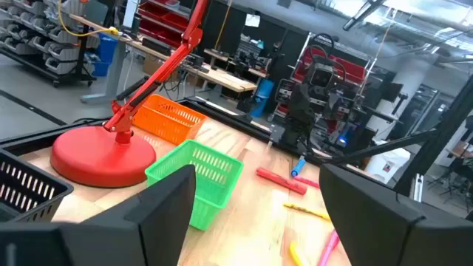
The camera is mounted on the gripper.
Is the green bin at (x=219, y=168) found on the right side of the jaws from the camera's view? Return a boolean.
False
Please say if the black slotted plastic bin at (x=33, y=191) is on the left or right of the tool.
Horizontally, the black slotted plastic bin at (x=33, y=191) is offset from the gripper to the left.
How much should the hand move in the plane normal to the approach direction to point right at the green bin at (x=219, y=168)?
In the tool frame, pointing the fingers straight at the green bin at (x=219, y=168) calls for a shift of 4.7 cm left and 15.3 cm down.
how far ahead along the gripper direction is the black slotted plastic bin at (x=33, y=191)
Measured along the approach axis, the fingertips are short of the black slotted plastic bin at (x=33, y=191) by 11.6 cm.
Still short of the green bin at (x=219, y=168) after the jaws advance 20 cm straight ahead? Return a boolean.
True
